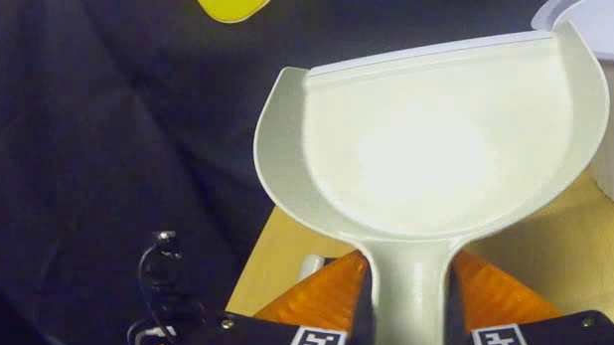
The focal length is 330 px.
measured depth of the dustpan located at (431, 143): 15.6 cm
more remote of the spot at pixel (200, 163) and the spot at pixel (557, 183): the spot at pixel (200, 163)
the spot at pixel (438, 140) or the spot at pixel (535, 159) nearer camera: the spot at pixel (535, 159)
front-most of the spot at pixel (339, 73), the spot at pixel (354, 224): the spot at pixel (354, 224)
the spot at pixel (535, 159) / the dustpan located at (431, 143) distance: 5.5 cm
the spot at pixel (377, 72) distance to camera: 18.0 cm
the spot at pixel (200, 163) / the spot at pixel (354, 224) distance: 81.6 cm
